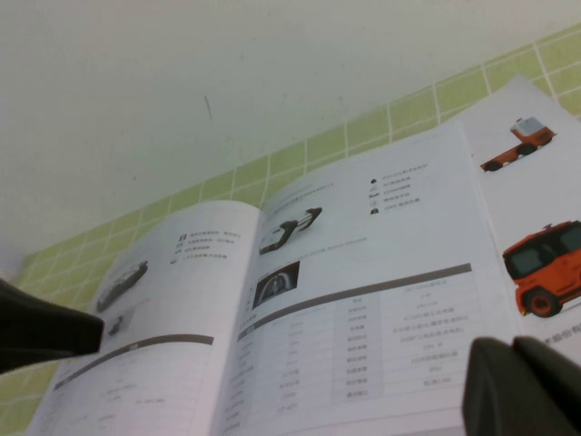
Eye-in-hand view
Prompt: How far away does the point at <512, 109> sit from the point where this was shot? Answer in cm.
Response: 41.7 centimetres.

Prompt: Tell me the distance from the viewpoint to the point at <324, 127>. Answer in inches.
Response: 22.0 inches.

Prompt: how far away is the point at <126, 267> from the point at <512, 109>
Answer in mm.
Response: 371 millimetres.

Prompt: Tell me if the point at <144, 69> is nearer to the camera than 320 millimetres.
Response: No.

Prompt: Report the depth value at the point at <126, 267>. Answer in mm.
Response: 536 millimetres.

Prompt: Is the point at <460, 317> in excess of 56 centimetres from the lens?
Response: No.

